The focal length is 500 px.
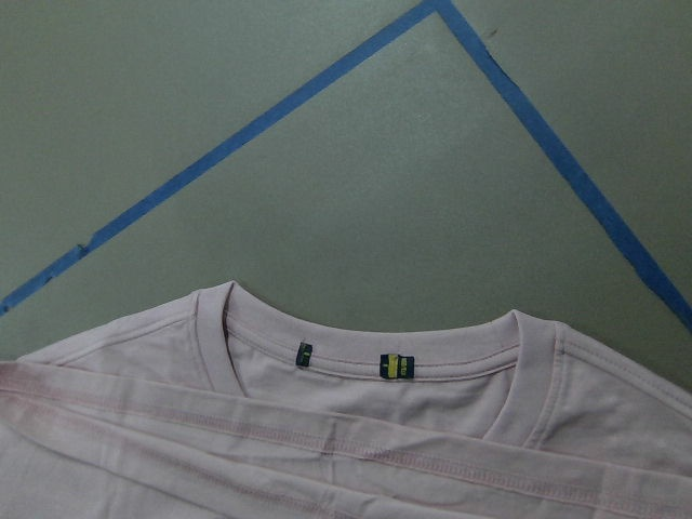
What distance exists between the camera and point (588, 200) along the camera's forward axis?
0.818 ft

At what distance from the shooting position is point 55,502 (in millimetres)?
290

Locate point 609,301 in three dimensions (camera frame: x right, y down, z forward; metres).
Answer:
(0.125, 0.021, 0.239)

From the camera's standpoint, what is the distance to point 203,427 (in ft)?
0.910

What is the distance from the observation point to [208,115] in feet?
1.032

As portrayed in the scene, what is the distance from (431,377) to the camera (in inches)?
9.96

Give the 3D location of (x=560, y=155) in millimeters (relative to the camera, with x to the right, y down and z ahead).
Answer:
(109, -53, 257)

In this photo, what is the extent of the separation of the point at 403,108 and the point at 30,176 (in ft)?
0.844

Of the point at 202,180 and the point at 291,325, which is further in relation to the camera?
the point at 202,180

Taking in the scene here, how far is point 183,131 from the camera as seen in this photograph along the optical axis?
0.317 meters

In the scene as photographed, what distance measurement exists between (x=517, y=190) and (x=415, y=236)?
5.7 cm

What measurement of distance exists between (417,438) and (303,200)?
0.468 feet

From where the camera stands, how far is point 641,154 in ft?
0.810

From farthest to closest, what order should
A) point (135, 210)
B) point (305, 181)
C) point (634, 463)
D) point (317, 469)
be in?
1. point (135, 210)
2. point (305, 181)
3. point (317, 469)
4. point (634, 463)

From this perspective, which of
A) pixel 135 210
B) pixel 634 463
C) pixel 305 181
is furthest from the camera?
pixel 135 210

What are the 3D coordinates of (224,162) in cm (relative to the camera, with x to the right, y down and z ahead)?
(-7.5, -5.8, 30.5)

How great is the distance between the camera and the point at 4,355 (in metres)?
0.320

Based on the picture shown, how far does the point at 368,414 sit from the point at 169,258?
150 millimetres

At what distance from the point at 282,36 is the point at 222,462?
0.254 meters

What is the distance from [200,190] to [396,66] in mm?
138

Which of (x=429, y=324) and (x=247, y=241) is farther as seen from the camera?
(x=247, y=241)

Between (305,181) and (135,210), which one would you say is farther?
(135,210)

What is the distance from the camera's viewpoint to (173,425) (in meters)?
0.281
